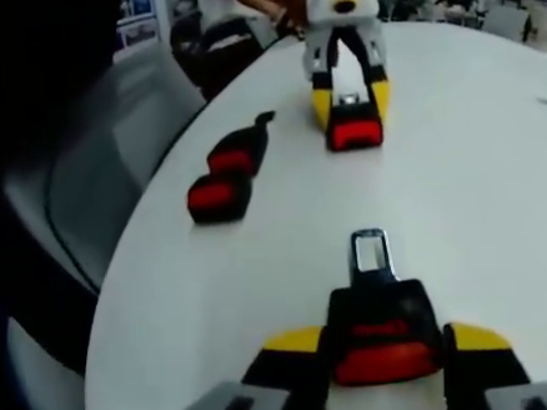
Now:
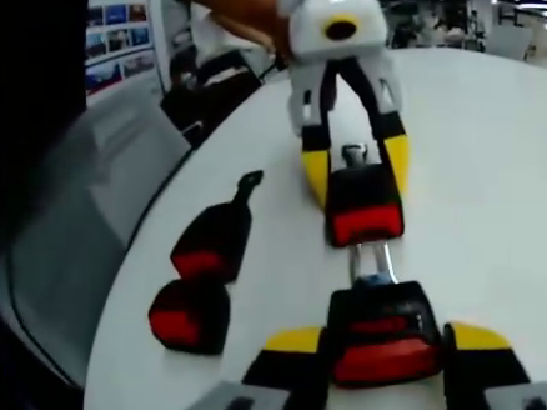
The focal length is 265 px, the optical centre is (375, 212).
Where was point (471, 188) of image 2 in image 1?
[439, 123]
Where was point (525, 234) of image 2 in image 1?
[476, 152]
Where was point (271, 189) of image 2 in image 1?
[283, 123]
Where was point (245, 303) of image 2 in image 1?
[264, 188]
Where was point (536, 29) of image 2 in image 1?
[539, 13]
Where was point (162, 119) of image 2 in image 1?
[179, 74]
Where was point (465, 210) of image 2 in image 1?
[431, 135]
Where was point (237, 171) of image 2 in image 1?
[254, 112]
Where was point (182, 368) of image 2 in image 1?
[208, 237]
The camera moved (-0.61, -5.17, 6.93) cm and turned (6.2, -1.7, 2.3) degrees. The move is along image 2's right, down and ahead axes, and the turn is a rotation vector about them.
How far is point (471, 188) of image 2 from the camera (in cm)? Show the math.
Match in image 1: (439, 123)
Lens distortion: too large to triangulate
Estimated depth ≈ 22.0 cm
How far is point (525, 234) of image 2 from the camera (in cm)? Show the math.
Match in image 1: (476, 152)
Lens distortion: too large to triangulate
Estimated depth ≈ 17.1 cm
